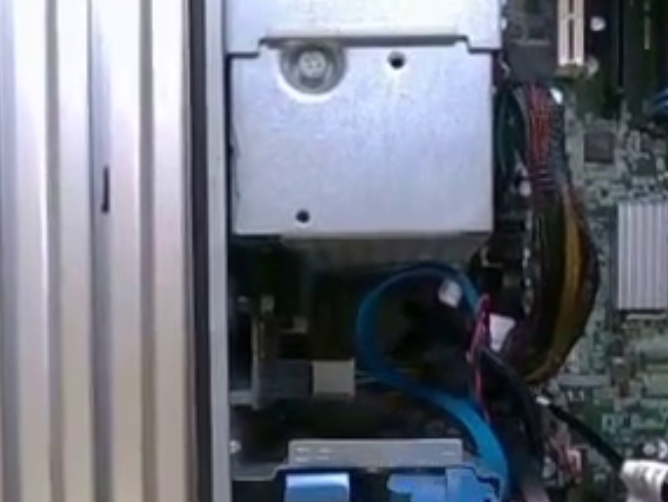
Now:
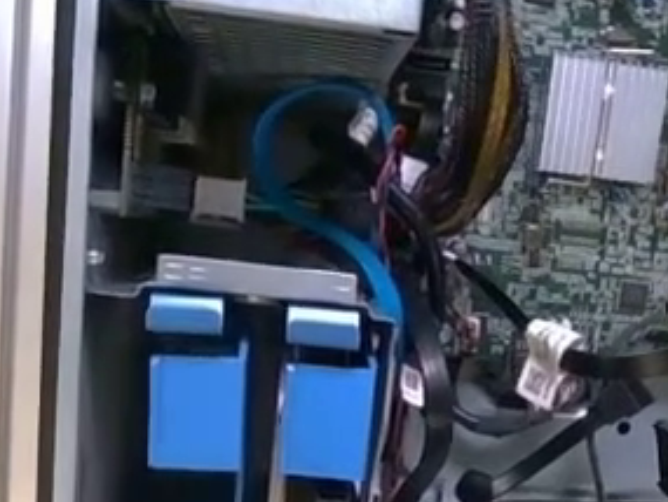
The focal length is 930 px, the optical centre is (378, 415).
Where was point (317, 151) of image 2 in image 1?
[409, 319]
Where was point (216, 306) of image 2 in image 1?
[343, 480]
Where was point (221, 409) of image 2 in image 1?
out of view
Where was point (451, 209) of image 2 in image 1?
[539, 361]
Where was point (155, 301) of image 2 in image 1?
[291, 482]
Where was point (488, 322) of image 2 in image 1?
[588, 453]
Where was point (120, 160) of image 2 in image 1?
[250, 364]
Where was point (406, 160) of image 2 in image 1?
[494, 319]
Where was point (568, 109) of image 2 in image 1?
[638, 250]
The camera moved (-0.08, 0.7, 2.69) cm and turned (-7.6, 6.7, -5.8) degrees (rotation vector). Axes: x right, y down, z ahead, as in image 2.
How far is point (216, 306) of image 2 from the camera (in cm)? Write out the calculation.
Match in image 1: (343, 480)
Lens distortion: small
Corrected for the turn = (343, 480) rotated by (7.6, -6.7, 5.8) degrees = (233, 347)
Shift in y = 347 - 306 = 41 px
Pixels from centre = 347 - 415 = -68 px
Depth = (focal length · move down - pixels from centre · move ahead) / shift = (930 · 0.7 - (-68) · 2.69) / 41 = (651 - (-182.92)) / 41 = 833.92 / 41 = 20.3 cm
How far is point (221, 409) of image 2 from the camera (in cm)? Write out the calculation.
Match in image 1: out of view, so can't triangulate
Estimated depth ≈ 20.9 cm
